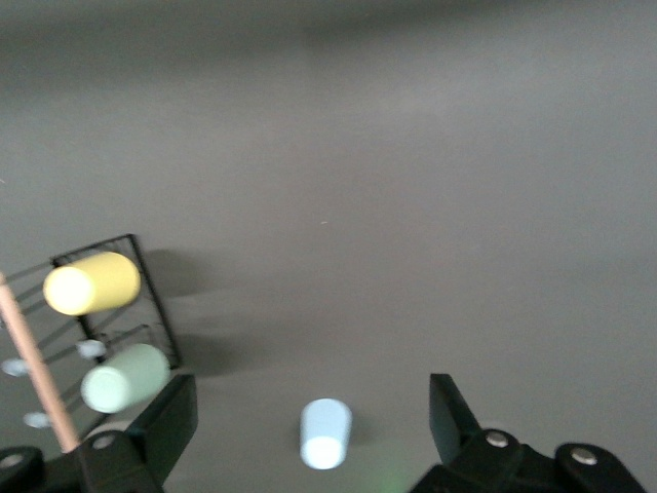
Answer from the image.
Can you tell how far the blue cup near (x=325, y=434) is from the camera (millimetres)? The camera is 575 millimetres from the blue cup near (x=325, y=434).
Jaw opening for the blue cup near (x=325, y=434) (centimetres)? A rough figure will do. Just about 8 centimetres.
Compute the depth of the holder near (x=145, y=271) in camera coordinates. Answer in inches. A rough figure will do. It's roughly 24 inches from the lens.
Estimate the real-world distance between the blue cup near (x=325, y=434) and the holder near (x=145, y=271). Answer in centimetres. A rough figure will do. 37 centimetres or so.
